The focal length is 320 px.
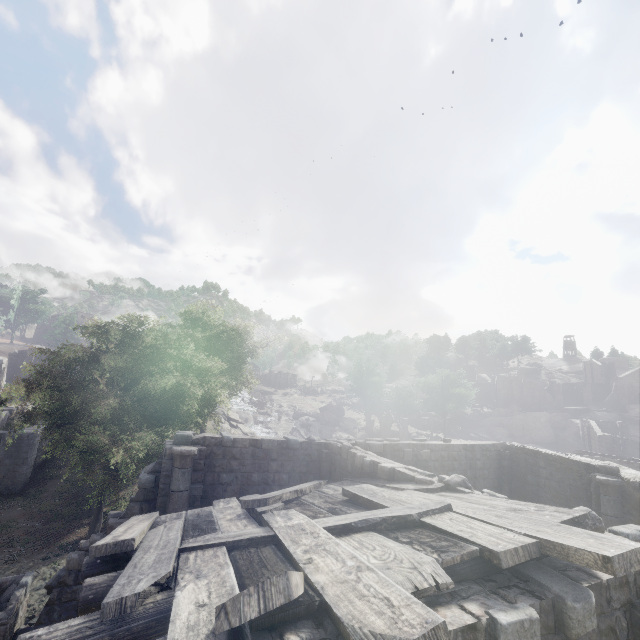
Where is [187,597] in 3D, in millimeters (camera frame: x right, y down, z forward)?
(-1434, 3003, 3463)

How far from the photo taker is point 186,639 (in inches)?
106

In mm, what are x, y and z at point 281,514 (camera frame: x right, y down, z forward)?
(-728, 3675, 6047)

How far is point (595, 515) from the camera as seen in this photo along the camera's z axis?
4.78 metres

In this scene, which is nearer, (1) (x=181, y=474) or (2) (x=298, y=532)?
(2) (x=298, y=532)

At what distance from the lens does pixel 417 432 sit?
59.7m

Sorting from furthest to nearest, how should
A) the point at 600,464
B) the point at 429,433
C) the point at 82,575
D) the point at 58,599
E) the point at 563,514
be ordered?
the point at 429,433 → the point at 600,464 → the point at 58,599 → the point at 82,575 → the point at 563,514

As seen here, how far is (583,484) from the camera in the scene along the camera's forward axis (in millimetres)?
12844

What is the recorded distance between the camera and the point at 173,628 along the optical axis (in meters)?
2.92

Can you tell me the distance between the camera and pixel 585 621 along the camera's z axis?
11.3 feet

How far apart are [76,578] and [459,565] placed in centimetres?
1116

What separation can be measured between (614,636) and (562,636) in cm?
92

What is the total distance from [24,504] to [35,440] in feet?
11.8

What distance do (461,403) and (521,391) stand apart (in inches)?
661

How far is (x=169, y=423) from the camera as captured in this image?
15.6 meters

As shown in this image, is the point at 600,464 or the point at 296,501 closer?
the point at 296,501

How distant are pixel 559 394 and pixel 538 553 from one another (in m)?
76.2

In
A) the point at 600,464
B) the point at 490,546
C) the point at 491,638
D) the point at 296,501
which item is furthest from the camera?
the point at 600,464

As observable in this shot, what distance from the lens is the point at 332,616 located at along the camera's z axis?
2.99 meters

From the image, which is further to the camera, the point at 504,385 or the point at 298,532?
the point at 504,385

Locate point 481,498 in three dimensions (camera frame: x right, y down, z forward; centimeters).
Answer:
(307, 340, 609)

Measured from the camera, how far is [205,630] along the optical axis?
277 cm

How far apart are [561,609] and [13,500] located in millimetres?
23668
